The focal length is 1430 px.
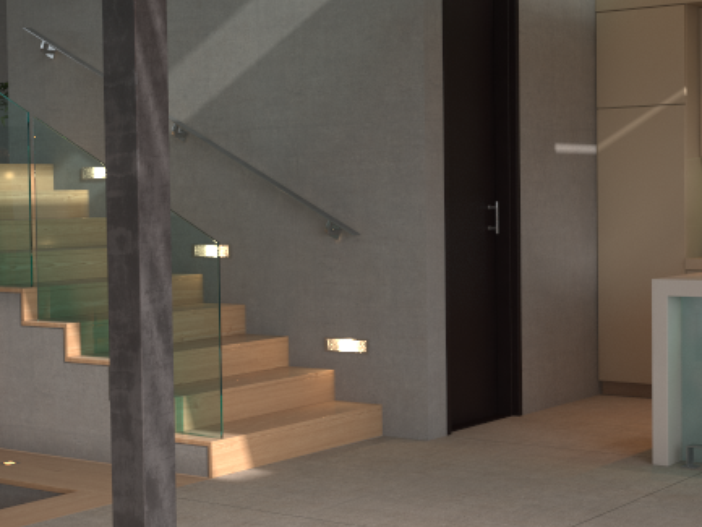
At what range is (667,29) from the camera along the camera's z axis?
8.99m

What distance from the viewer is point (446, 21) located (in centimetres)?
780

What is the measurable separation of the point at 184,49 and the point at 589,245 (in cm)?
287

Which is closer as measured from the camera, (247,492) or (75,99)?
(247,492)

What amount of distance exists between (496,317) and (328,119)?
1.60 m

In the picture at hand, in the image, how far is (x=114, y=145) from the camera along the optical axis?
3.79 m

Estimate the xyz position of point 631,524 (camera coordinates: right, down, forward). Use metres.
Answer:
(1.11, 1.04, 5.73)

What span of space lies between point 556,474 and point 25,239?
9.95ft

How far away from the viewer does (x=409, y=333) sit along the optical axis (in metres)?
7.77

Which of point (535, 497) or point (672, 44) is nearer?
point (535, 497)

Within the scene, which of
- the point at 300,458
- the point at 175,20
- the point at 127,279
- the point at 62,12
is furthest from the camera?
the point at 62,12

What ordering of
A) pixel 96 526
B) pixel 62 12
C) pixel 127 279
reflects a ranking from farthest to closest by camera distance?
1. pixel 62 12
2. pixel 96 526
3. pixel 127 279

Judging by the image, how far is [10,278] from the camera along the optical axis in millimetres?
7655

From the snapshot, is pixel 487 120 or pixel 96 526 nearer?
pixel 96 526

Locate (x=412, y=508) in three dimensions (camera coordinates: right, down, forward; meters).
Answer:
(0.26, 1.03, 6.06)

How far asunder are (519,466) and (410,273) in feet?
4.28

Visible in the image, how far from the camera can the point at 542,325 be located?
8.75m

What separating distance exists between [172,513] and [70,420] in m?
3.57

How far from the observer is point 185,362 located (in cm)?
694

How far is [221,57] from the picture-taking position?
846 cm

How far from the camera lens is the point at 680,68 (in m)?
8.95

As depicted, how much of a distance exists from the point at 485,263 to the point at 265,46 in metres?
1.81

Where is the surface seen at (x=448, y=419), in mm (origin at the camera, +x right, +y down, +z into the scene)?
(532, 853, 7874)
